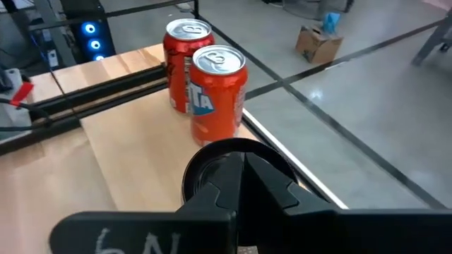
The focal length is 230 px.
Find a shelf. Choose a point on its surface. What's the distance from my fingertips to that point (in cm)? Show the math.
Where the fingertips would meet: pixel (246, 163), depth ≈ 10.9 cm
Shelf: pixel (141, 162), depth ≈ 28.9 cm
Forward = object depth − fingertip depth = 28.9 − 10.9 = 18.0 cm
Right of the fingertips ≈ -11.5 cm
Down from the fingertips ≈ 2.9 cm
Distance = √(forward² + right² + down²) = √(18.0² + (-11.5)² + 2.9²) = 21.6 cm
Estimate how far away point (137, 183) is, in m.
0.270
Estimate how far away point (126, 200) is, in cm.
25.5
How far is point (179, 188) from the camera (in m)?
0.269
